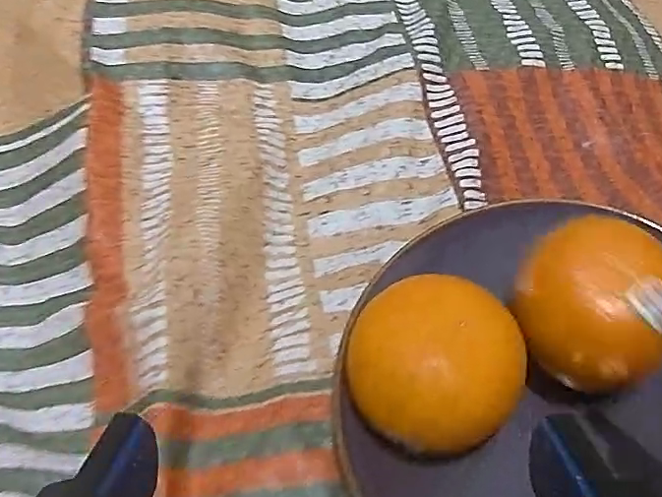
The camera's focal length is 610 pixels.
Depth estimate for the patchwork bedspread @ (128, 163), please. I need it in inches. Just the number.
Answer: 11.4
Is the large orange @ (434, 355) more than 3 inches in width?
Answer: No
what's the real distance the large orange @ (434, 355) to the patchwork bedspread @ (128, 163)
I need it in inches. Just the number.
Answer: 7.4
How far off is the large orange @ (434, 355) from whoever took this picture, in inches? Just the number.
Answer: 7.5
